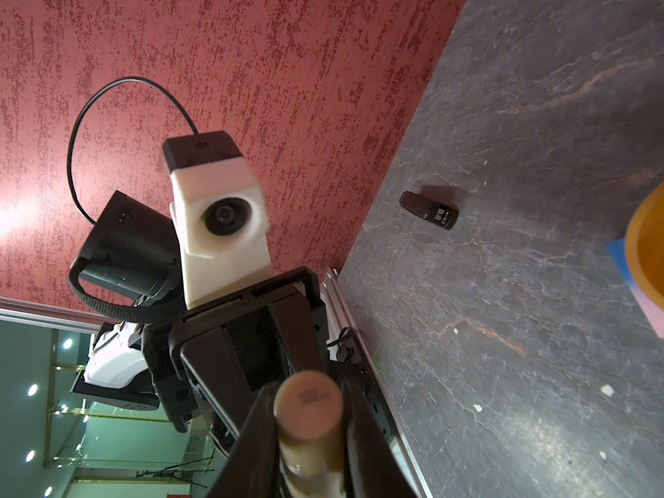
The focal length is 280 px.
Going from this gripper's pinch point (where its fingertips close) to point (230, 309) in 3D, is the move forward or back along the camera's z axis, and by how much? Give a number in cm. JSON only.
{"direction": "forward", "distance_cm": 5.0}

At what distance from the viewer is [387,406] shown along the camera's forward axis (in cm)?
44.1

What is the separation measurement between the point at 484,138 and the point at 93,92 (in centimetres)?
66.5

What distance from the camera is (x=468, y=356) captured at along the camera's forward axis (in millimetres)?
347

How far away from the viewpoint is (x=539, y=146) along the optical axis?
33.3cm

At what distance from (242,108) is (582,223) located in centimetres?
55.0

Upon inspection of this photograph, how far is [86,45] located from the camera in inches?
17.40

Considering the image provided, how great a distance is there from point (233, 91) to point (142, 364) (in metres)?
0.473

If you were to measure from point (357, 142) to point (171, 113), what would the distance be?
391 millimetres

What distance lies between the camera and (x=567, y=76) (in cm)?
32.4

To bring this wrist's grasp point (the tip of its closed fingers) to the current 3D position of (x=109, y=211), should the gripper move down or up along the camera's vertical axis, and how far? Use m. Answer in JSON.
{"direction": "up", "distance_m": 0.071}

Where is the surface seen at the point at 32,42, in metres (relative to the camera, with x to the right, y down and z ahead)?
(-0.506, -0.324, 0.421)

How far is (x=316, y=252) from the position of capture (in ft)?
2.416

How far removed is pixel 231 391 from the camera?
116 millimetres

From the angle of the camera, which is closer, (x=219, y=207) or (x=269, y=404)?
(x=269, y=404)

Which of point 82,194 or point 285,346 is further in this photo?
point 82,194

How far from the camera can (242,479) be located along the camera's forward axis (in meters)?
0.060

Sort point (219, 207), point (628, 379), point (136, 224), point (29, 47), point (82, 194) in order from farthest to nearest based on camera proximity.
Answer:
point (82, 194), point (29, 47), point (628, 379), point (136, 224), point (219, 207)

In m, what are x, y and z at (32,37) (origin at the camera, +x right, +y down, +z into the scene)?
(-0.502, -0.331, 0.418)

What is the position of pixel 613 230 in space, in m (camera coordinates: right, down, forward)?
(0.237, -0.015, 0.259)

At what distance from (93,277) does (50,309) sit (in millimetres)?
685

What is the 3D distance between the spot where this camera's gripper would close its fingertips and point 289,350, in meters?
0.039

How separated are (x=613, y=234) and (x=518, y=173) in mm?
115

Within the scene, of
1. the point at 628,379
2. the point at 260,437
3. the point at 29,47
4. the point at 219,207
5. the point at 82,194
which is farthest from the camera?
the point at 82,194

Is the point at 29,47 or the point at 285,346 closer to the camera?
the point at 285,346

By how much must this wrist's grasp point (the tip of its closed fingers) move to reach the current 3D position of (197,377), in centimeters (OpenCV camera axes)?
(-5.1, 0.3, 2.2)

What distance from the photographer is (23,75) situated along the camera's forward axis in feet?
1.426
